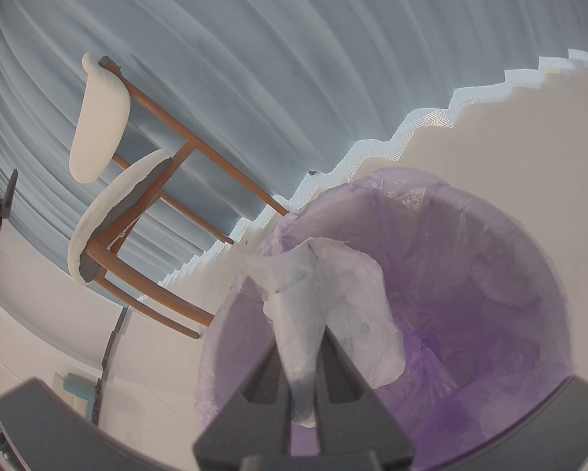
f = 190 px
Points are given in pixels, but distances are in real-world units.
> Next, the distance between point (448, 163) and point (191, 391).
987 mm
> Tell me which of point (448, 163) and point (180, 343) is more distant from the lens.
point (180, 343)
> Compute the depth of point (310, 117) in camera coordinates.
499 mm
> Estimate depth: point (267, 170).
626 mm
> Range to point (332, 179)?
636 mm
